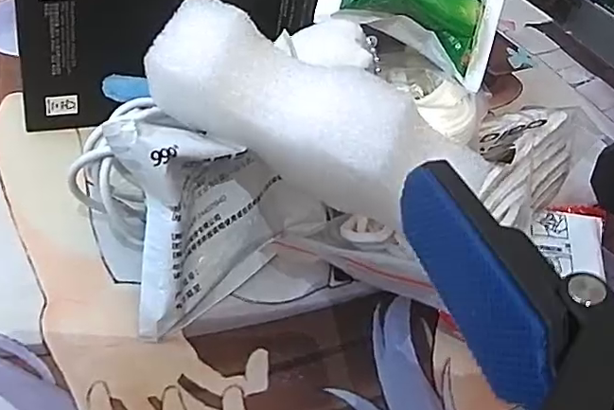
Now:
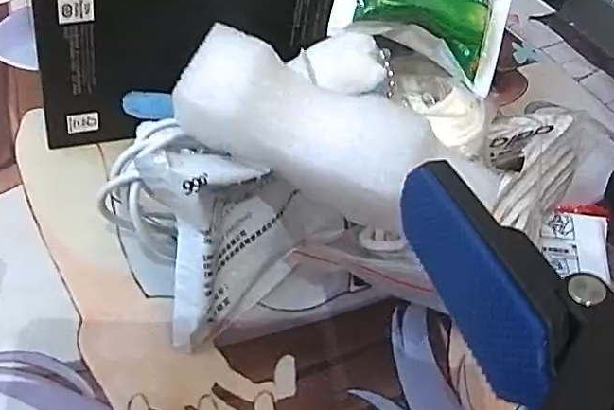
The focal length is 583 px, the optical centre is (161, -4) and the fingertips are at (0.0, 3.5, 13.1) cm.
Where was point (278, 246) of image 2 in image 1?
[255, 235]
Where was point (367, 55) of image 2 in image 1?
[353, 40]
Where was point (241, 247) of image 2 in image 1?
[214, 232]
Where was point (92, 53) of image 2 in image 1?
[72, 33]
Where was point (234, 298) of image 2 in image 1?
[205, 286]
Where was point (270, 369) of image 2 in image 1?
[241, 362]
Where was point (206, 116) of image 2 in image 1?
[179, 85]
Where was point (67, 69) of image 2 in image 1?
[47, 49]
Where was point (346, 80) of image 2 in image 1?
[328, 56]
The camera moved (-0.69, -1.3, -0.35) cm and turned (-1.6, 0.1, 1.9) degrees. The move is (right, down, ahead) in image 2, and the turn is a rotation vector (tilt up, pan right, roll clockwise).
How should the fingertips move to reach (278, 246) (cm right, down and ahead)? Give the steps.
In image 1: (255, 235)
Lens distortion: too large to triangulate
Depth ≈ 17.2 cm
Right of the camera ≈ 3.8 cm
Down from the camera ≈ 8.0 cm
From the fingertips = (right, down, depth) − fingertips = (3.8, 8.0, 17.2) − (0.0, 3.5, 13.1) = (3.8, 4.5, 4.1) cm
Would closing now pinch that exact spot? no
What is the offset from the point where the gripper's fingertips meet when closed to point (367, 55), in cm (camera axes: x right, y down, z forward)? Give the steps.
In image 1: (353, 40)
Lens distortion: small
Corrected for the turn = (353, 40) rotated by (1.6, -0.1, -1.9) degrees = (353, 17)
Disparity in y = 17 − 55 = -38 px
Pixels from centre = 17 − (-4) = 21 px
Depth = (focal length × move down − pixels from centre × move ahead) ÷ disparity = (583 × (-1.3) − 21 × (-0.35)) ÷ (-38) = (-757.9 − (-7.35)) ÷ (-38) = -750.55 ÷ (-38) = 19.8 cm
Right of the camera ≈ 7.4 cm
Down from the camera ≈ 2.1 cm
From the fingertips = (right, down, depth) − fingertips = (7.4, 2.1, 19.8) − (0.0, 3.5, 13.1) = (7.4, -1.4, 6.7) cm
Would closing now pinch that exact spot? no
